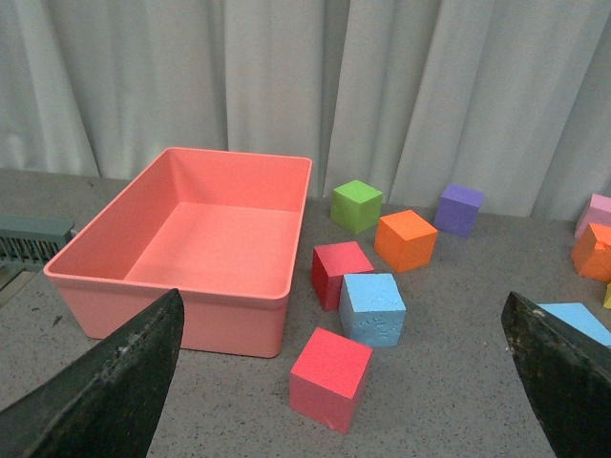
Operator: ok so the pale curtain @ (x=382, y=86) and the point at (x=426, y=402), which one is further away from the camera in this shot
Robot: My answer is the pale curtain @ (x=382, y=86).
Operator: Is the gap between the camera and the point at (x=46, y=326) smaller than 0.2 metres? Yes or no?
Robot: no
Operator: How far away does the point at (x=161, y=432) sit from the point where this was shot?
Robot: Depth: 34.2 centimetres.
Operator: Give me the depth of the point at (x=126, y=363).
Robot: 7.2 centimetres.
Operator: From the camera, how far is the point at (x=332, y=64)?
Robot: Its depth is about 61.1 centimetres.
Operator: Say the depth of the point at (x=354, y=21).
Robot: 54.6 centimetres or so.
